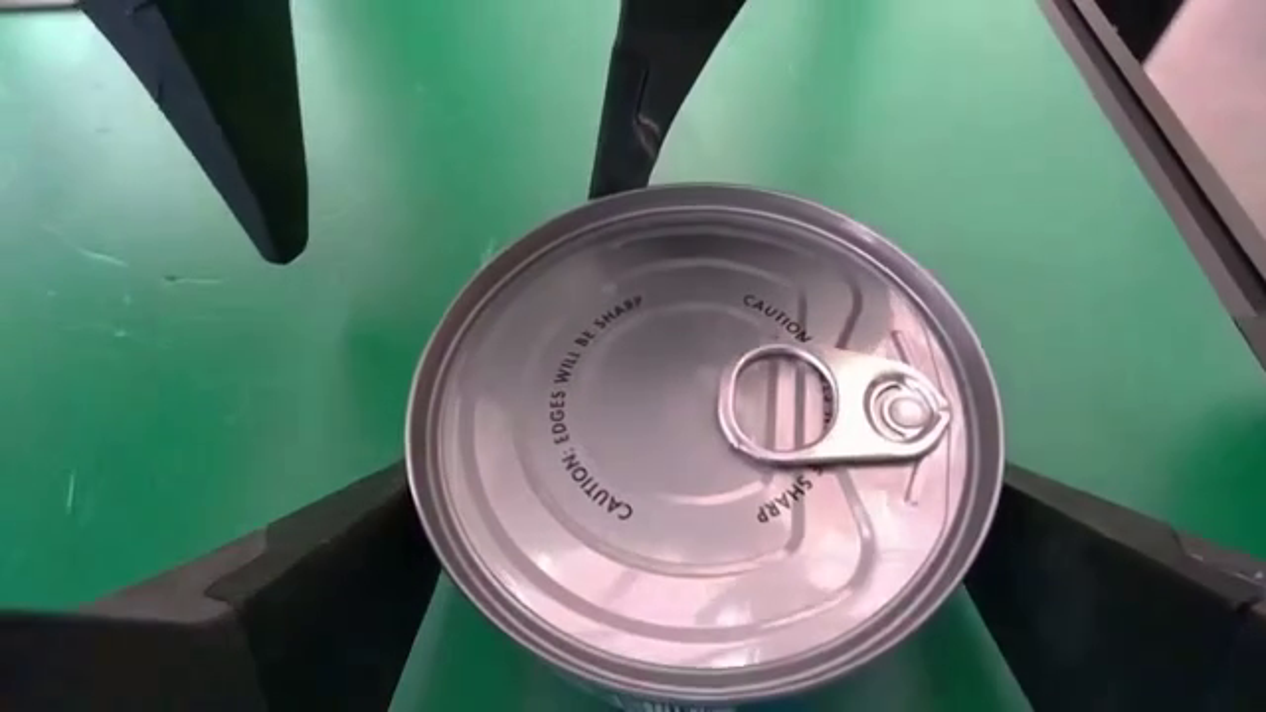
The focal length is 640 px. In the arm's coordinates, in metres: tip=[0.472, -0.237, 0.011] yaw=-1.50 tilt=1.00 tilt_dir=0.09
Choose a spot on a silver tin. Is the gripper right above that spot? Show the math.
Silver tin: pixel (705, 574)
Spot straight below the gripper: (697, 473)
Gap right in the image ≈ -0.002 m
Gap up in the image ≈ -0.029 m
Image right, in the arm's axes = (cos(yaw), sin(yaw)) = (cos(-1.50), sin(-1.50)) = (0.071, -0.997)
Image up, in the arm's axes = (-sin(yaw), cos(yaw)) = (0.997, 0.071)
Move = gap right * image right + gap up * image up = -0.002 * (0.071, -0.997) + (-0.029) * (0.997, 0.071) = (-0.029, 0.000) m
Target = tip + move = (0.472, -0.237) + (-0.029, 0.000) = (0.443, -0.237) m
Length of the move = sqrt((-0.029)^2 + 0.000^2) = 0.029 m
Lined up (within 0.02 m)? 0.029 >= 0.02, so no
